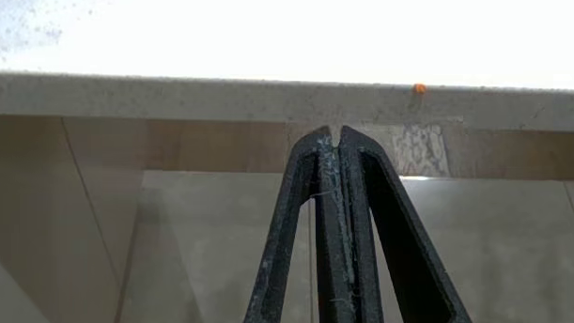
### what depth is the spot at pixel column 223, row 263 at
Somewhere near 1260 millimetres.

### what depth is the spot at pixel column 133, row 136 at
Somewhere near 1158 millimetres.

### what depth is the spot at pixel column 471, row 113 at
Somewhere near 404 millimetres.

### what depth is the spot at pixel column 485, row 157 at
Somewhere near 1500 millimetres.

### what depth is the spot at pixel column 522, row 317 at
Somewhere near 1216 millimetres.

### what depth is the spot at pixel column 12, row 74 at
Somewhere near 378 millimetres.

